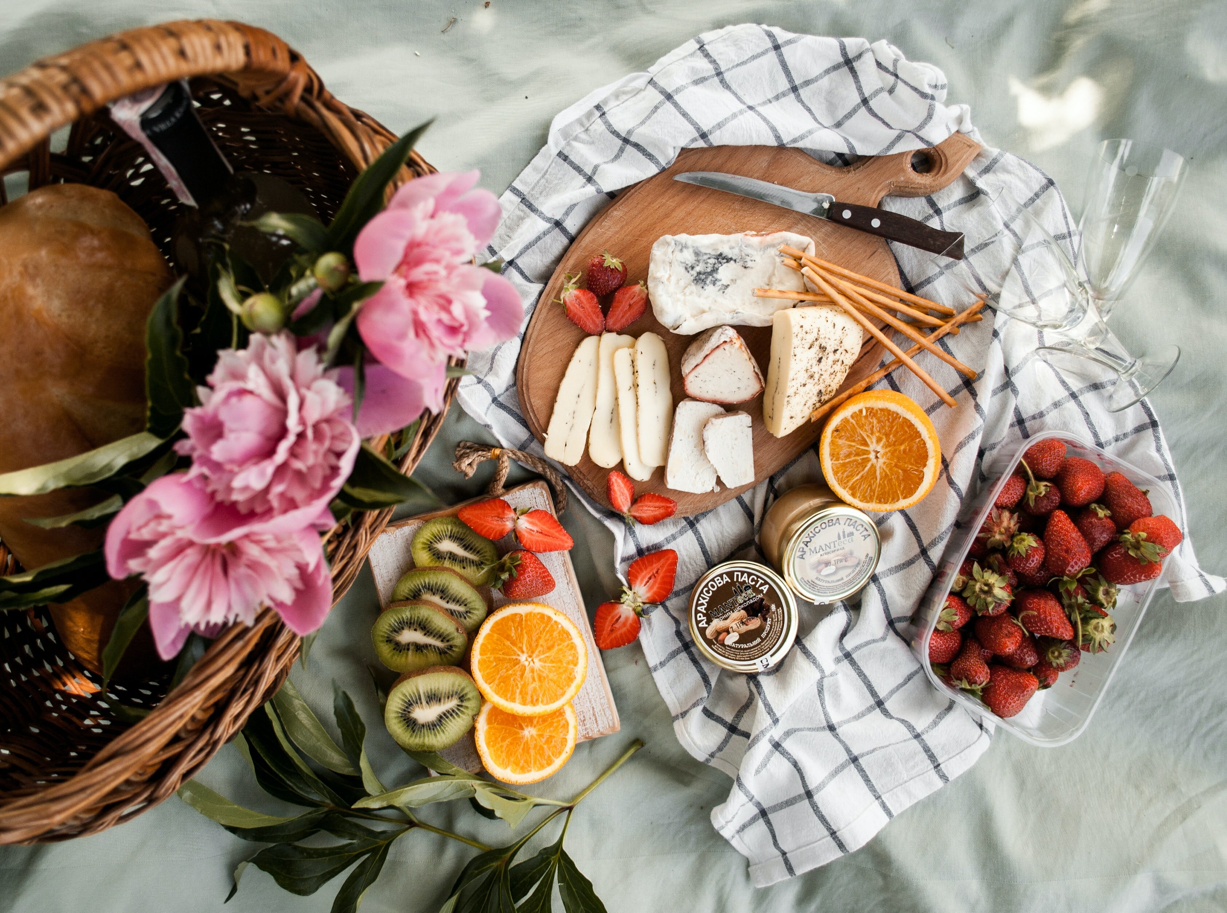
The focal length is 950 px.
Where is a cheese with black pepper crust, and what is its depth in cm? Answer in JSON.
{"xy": [806, 362], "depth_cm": 64.1}
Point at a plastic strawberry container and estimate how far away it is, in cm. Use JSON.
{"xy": [1091, 669], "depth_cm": 67.7}
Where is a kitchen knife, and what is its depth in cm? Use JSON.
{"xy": [833, 211], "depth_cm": 67.2}
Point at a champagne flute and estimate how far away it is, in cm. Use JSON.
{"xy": [1125, 212], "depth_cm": 62.2}
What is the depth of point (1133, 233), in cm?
62.0
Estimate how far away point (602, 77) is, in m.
0.68
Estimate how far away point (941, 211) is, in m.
0.69
